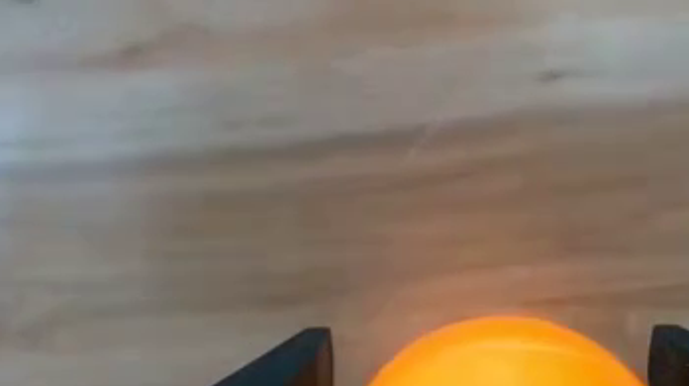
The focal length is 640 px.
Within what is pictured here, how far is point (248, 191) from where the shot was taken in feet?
0.354

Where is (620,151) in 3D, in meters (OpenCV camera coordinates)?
(0.044, -0.007, 0.097)

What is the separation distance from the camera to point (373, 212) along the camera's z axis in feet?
0.347

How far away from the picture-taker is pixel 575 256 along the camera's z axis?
0.335 feet

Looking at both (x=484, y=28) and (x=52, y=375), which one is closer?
(x=484, y=28)

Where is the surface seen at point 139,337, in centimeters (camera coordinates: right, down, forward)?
(-3.5, 2.6, 11.7)

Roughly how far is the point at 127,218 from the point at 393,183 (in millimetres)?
44

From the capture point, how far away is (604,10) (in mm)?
93

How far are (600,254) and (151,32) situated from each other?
7.9 centimetres

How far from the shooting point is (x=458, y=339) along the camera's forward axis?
3.30 inches

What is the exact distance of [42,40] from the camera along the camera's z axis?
4.23 inches

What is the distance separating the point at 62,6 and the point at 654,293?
0.104 meters

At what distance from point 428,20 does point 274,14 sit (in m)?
0.023

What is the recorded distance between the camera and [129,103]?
108 mm

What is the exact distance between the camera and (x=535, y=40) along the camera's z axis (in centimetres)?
9.6

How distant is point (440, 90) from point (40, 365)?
0.282 ft

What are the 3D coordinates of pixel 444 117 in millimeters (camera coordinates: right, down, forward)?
(16, -12, 100)

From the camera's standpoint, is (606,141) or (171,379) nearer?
(606,141)

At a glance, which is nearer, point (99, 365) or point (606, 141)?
point (606, 141)

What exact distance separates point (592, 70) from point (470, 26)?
0.020 metres

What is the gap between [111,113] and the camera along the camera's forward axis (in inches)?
4.27
